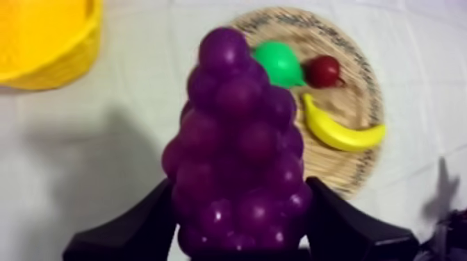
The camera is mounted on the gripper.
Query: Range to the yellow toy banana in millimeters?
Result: The distance from the camera to the yellow toy banana comes out to 373 millimetres.
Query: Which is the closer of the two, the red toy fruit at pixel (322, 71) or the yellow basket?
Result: Comparing the red toy fruit at pixel (322, 71) and the yellow basket, the smaller distance from the camera belongs to the yellow basket.
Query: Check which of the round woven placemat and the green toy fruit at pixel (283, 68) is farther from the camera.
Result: For the round woven placemat versus the green toy fruit at pixel (283, 68), the deeper object is the round woven placemat.
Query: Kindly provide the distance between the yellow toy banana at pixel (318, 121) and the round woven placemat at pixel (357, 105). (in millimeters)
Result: Measured point to point, the yellow toy banana at pixel (318, 121) and the round woven placemat at pixel (357, 105) are 107 millimetres apart.
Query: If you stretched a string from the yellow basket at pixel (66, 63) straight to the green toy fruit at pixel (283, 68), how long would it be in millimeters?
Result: As the crow flies, the yellow basket at pixel (66, 63) to the green toy fruit at pixel (283, 68) is 266 millimetres.
